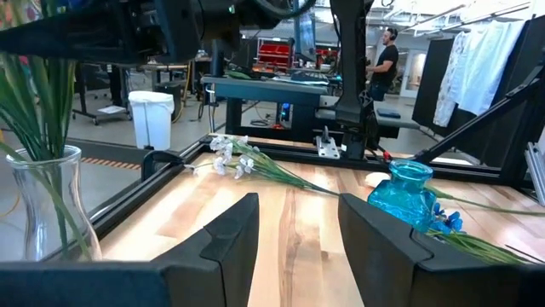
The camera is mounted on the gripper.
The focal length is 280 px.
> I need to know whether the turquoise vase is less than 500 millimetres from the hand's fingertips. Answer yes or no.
Yes.
